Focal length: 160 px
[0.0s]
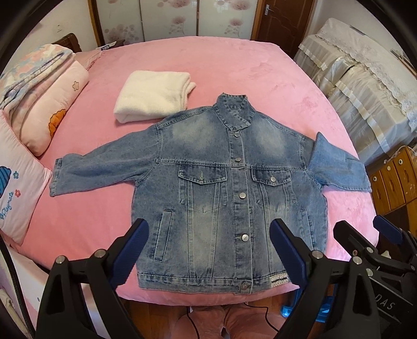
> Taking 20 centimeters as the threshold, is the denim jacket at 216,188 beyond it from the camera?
yes
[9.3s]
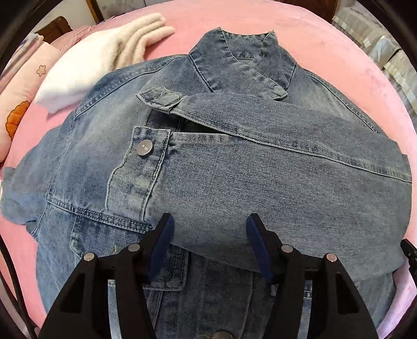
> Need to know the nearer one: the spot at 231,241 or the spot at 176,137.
the spot at 231,241
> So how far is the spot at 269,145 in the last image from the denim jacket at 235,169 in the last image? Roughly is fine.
3 centimeters
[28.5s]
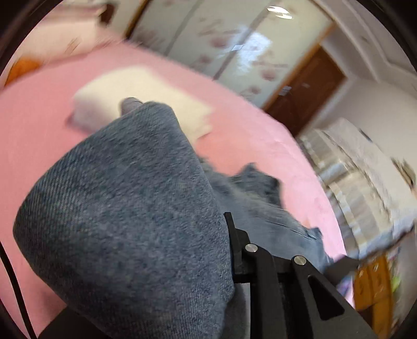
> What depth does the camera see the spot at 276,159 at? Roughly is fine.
58 centimeters
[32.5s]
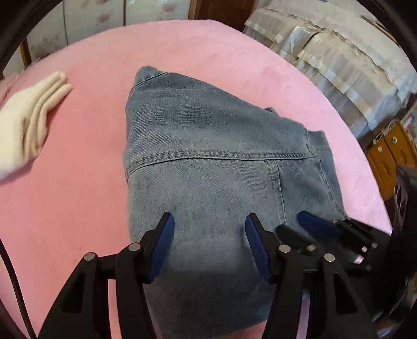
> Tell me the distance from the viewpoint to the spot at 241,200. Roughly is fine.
15 centimeters
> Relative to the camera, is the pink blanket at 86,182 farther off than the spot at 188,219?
yes
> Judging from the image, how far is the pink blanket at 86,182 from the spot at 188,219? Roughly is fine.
14 centimeters
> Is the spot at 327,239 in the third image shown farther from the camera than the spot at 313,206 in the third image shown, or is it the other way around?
the spot at 313,206 in the third image shown
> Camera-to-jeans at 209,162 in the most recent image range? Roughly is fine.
15 centimeters
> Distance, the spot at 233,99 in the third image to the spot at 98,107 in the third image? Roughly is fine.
91 centimeters
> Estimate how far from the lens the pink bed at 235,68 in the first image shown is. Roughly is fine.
73 centimeters
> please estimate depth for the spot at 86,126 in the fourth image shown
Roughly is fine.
20 centimeters
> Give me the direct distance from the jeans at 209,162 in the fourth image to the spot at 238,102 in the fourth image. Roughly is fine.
11 centimeters
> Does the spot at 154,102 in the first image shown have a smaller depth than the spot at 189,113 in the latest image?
no
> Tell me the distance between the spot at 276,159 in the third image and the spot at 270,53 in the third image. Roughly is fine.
163 centimeters
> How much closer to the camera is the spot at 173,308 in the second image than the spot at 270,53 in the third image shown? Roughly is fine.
126 centimeters
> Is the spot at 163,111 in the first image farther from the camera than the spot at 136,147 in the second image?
yes
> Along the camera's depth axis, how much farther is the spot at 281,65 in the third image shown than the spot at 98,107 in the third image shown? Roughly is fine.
122 centimeters
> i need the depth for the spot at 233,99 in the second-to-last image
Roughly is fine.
95 centimeters
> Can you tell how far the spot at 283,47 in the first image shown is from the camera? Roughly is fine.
190 centimeters
